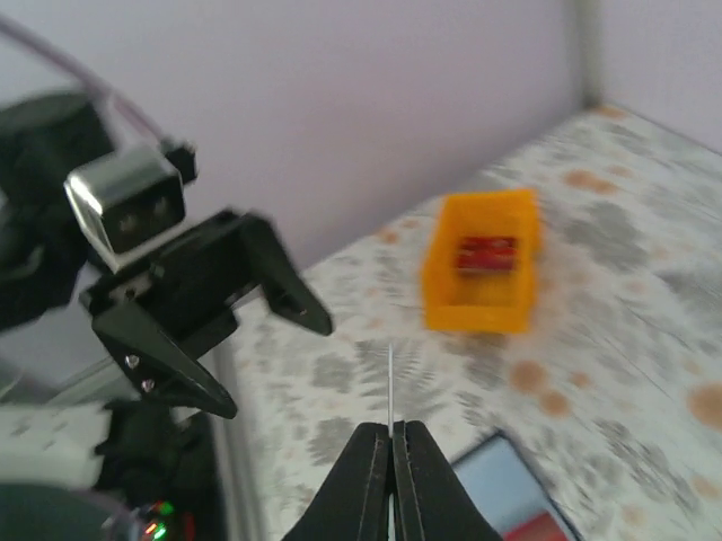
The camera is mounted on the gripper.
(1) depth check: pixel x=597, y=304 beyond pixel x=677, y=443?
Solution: Yes
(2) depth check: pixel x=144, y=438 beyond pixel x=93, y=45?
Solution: No
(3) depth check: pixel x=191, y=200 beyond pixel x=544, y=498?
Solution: Yes
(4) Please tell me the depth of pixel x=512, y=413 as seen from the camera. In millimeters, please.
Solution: 490 mm
